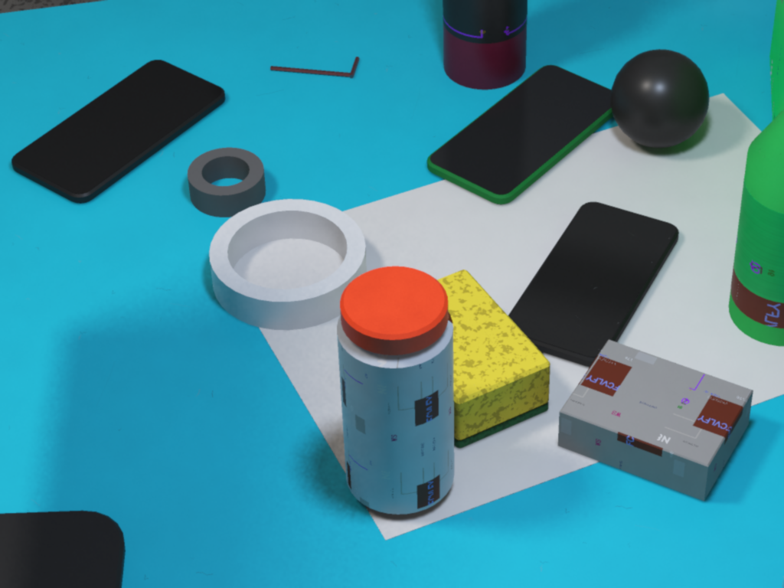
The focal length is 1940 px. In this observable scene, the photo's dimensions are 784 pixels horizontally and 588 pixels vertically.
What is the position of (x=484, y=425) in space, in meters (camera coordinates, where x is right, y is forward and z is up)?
(0.054, 1.124, -0.076)

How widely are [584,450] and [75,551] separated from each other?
29.4 cm

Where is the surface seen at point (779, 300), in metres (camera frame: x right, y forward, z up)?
(0.232, 1.159, -0.004)

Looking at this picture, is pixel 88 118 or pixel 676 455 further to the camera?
pixel 88 118

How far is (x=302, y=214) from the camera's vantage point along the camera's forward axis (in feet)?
4.117

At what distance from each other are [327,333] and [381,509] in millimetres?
157

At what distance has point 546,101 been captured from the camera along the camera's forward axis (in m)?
1.359

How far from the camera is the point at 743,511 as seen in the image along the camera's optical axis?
1.087 m

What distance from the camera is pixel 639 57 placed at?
1303 mm

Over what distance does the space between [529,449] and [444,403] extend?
0.336ft

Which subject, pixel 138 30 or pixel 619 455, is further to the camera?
pixel 138 30

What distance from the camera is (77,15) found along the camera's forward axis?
4.821 feet

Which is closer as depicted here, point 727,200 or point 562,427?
point 562,427

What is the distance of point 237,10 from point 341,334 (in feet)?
1.684

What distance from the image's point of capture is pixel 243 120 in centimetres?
136.7

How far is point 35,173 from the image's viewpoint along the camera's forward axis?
4.317 feet

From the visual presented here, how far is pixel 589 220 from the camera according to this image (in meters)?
1.263
